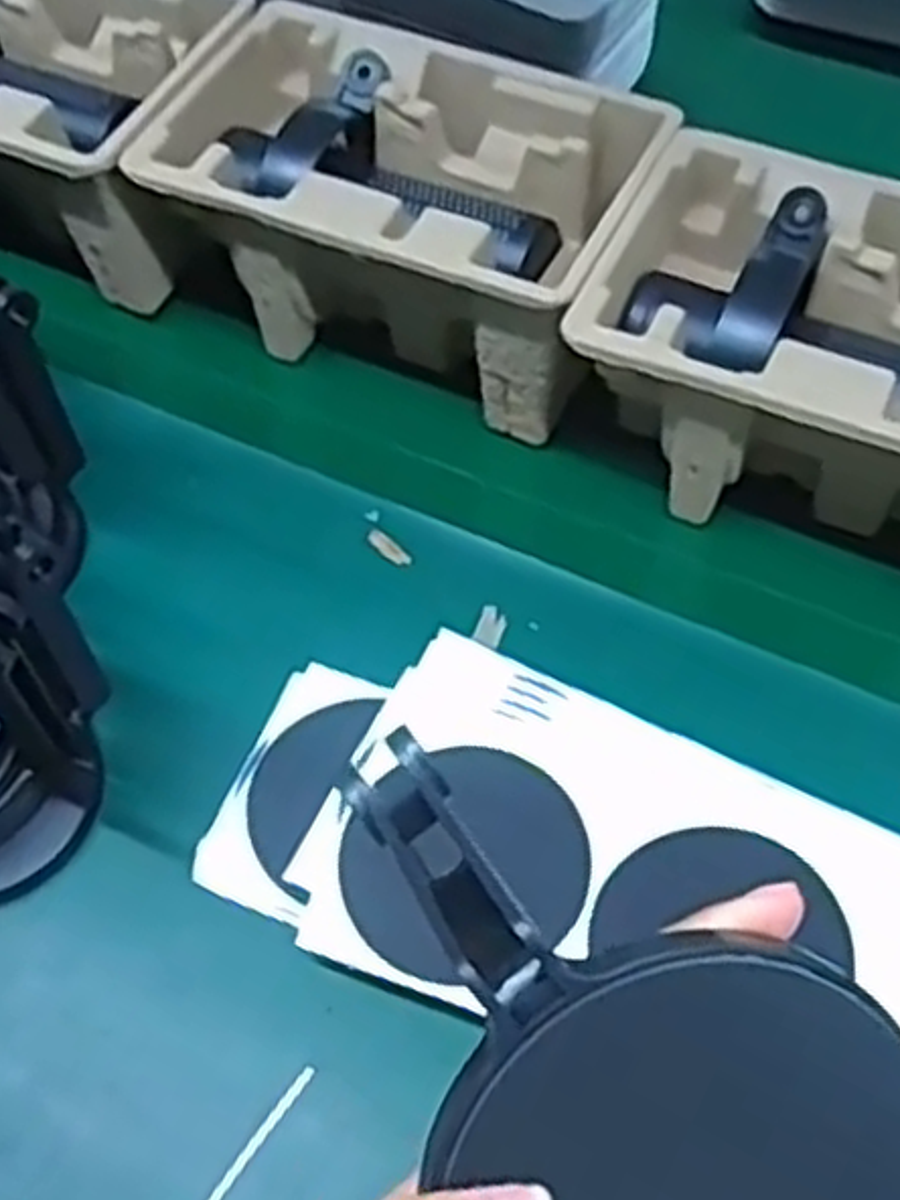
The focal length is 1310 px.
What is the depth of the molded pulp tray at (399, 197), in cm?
64.2
